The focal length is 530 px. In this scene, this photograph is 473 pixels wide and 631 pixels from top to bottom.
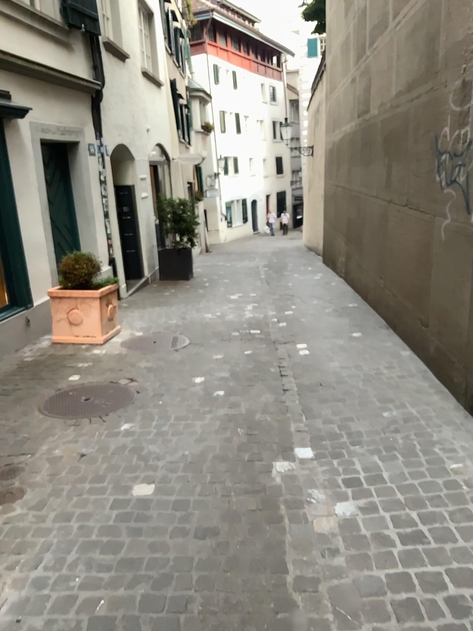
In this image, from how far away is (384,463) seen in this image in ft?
9.28

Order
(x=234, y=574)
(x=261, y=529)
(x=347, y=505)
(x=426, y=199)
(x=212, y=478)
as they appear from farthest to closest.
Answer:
(x=426, y=199) → (x=212, y=478) → (x=347, y=505) → (x=261, y=529) → (x=234, y=574)

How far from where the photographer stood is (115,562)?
2158 millimetres

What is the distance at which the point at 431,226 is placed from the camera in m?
4.00

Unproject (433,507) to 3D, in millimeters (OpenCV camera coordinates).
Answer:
(896, 887, 2422)

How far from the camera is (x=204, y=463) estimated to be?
2926 millimetres

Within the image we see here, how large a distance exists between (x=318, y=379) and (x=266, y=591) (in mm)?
2284

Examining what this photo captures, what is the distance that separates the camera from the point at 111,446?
3.16 metres

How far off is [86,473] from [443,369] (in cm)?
250

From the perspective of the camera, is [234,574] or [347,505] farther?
[347,505]

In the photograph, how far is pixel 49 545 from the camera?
7.50 feet

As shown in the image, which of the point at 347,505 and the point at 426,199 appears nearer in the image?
the point at 347,505

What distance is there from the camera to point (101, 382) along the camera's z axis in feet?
14.1

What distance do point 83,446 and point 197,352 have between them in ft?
6.29

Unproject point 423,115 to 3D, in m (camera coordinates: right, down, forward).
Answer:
(1.48, -1.57, 4.22)

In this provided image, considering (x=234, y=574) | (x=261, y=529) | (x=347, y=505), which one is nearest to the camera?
(x=234, y=574)

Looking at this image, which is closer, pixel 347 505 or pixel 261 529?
pixel 261 529

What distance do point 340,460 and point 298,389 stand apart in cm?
111

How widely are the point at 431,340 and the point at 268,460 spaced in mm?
1751

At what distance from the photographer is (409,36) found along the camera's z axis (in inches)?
179

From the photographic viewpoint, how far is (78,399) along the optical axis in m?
3.93

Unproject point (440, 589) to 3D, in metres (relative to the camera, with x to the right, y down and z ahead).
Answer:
(0.75, 1.02, 1.96)

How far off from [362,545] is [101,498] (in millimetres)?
1259
